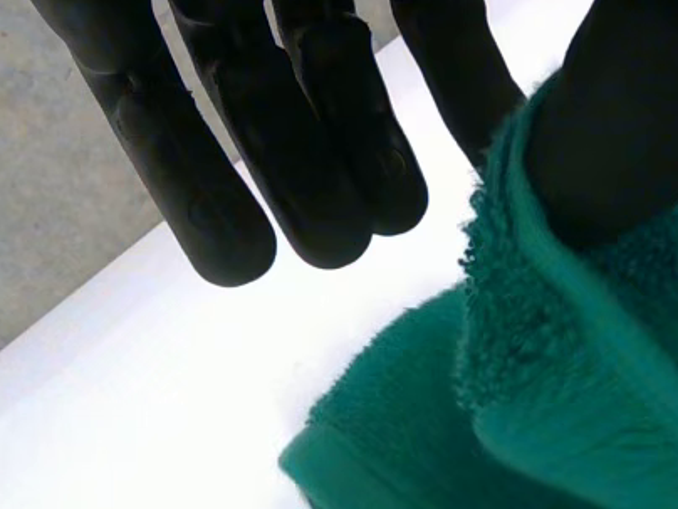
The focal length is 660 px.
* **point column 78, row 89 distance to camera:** 60.8 centimeters
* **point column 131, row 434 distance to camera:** 36.8 centimeters
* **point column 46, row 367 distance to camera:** 53.3 centimeters
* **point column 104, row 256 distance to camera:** 65.6 centimeters
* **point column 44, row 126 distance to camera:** 60.8 centimeters
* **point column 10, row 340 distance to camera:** 65.3 centimeters
